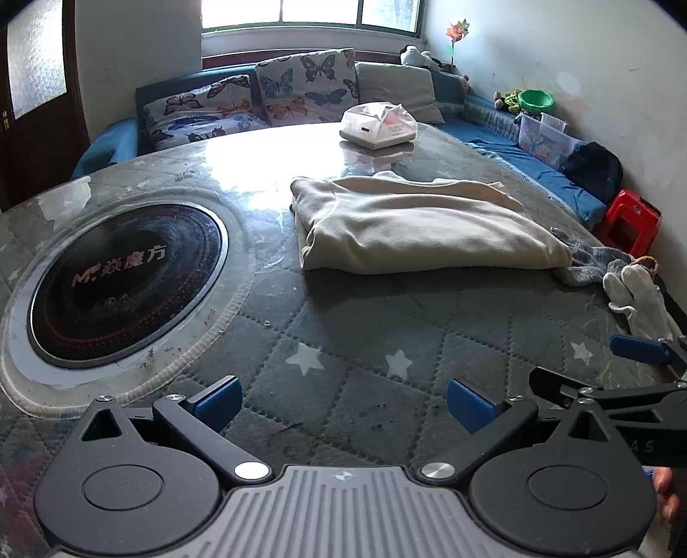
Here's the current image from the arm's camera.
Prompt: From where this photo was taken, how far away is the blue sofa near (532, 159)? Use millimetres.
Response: The blue sofa near (532, 159) sits about 1579 millimetres away.

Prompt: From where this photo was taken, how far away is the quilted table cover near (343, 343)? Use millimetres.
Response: The quilted table cover near (343, 343) sits about 215 millimetres away.

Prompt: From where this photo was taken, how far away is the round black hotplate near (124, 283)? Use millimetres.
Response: The round black hotplate near (124, 283) sits about 244 millimetres away.

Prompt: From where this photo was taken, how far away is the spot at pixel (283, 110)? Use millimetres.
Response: The spot at pixel (283, 110) sits about 1551 millimetres away.

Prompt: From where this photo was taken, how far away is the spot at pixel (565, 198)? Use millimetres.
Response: The spot at pixel (565, 198) sits about 1252 millimetres away.

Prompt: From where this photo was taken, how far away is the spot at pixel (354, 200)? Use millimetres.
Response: The spot at pixel (354, 200) sits about 299 millimetres away.

